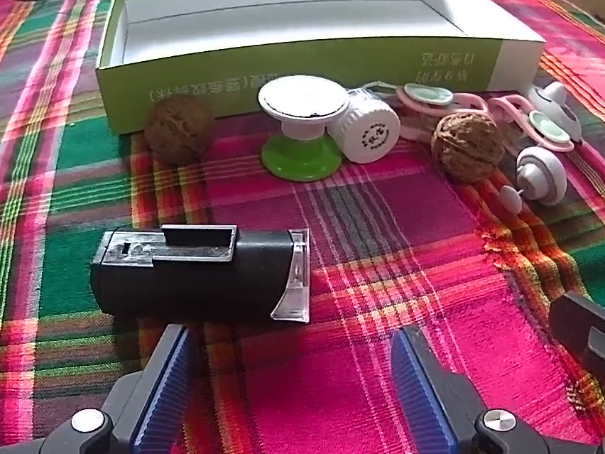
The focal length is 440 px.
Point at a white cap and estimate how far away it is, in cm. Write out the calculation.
Location: (369, 132)
Endpoints: (345, 158), (383, 101)
Size in pixels = √((383 - 345)² + (158 - 101)²) = 69 px
True size ≈ 2.7 cm
Depth = focal length · true size / size in pixels = 440 · 2.7 / 69 = 17.2 cm
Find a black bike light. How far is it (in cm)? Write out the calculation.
Location: (202, 274)
Endpoints: (198, 320), (201, 224)
Size in pixels = √((201 - 198)² + (320 - 224)²) = 96 px
True size ≈ 2.8 cm
Depth = focal length · true size / size in pixels = 440 · 2.8 / 96 = 12.8 cm
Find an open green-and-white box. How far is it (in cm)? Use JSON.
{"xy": [315, 24], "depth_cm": 27.4}
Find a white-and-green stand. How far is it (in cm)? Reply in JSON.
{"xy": [300, 128], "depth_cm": 15.8}
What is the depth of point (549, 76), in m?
0.26
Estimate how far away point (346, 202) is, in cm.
16.7
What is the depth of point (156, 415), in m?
0.08
